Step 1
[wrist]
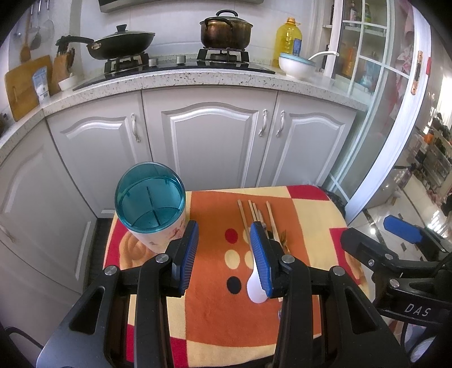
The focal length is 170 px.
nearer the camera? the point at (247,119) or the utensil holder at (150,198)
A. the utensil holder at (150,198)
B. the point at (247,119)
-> A
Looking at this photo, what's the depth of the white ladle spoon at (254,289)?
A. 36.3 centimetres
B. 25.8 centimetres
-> B
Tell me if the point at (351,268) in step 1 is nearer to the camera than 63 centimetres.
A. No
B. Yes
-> B
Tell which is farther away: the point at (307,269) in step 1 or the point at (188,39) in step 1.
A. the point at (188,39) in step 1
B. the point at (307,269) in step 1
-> A
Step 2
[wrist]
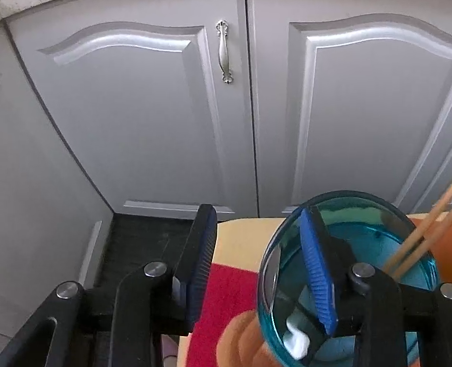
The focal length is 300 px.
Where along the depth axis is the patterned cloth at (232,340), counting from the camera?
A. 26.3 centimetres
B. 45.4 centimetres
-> A
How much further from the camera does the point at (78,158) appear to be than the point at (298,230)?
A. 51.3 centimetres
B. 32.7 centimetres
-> A
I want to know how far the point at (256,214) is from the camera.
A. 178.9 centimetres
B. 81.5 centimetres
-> B
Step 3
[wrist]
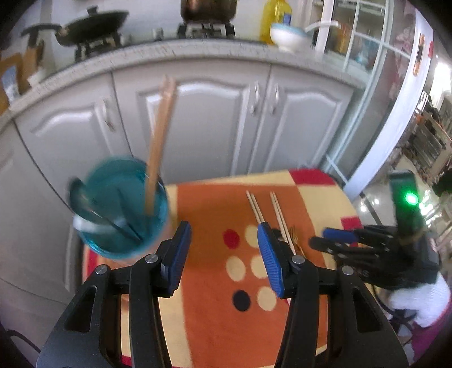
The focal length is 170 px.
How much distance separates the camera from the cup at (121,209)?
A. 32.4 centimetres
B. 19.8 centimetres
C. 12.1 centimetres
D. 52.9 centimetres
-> B
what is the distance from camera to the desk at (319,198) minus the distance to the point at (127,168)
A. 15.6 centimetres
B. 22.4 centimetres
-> A
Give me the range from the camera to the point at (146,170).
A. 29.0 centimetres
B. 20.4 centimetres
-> B
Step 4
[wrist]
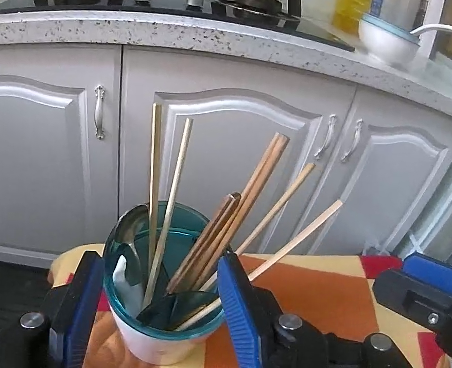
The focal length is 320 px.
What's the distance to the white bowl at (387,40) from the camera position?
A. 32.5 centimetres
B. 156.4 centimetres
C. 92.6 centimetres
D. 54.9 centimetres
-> D
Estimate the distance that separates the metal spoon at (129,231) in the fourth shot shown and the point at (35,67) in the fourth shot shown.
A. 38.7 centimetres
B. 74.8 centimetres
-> A
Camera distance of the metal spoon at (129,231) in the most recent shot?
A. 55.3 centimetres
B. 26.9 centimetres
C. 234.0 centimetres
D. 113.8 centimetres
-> B
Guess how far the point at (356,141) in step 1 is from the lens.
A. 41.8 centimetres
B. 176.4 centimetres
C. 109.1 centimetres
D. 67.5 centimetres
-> D
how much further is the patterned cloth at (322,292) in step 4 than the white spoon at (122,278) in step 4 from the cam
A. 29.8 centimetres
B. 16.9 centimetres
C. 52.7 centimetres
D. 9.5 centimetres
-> B
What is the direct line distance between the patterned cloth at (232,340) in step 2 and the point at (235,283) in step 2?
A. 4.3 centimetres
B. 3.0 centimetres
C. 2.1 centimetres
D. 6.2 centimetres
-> D
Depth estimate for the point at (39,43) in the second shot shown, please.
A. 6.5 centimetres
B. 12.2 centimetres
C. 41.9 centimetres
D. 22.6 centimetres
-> C
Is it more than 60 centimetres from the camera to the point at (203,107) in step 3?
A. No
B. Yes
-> A
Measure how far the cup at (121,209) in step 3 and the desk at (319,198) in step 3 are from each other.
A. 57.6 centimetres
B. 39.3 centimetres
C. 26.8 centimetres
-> B
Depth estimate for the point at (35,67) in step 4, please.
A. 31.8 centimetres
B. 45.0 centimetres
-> B
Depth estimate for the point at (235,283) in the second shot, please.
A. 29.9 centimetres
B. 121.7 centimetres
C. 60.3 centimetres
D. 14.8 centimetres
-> A
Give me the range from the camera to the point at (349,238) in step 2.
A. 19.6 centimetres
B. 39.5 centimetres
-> A
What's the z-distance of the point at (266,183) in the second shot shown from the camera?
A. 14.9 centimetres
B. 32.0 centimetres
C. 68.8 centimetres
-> C
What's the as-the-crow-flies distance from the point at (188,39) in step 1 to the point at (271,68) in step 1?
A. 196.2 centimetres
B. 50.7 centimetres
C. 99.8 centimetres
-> B
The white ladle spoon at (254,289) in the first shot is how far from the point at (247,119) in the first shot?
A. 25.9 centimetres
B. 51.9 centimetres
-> B
